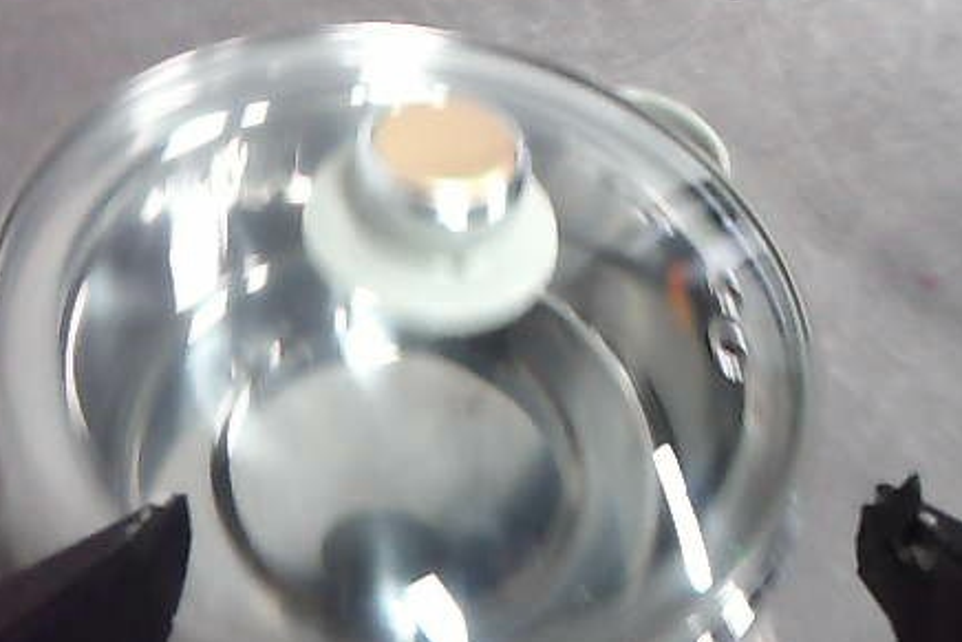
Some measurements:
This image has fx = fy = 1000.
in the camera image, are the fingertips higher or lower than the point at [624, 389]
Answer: lower
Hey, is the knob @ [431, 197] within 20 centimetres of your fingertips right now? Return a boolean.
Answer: true
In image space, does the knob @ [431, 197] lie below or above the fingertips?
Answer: above
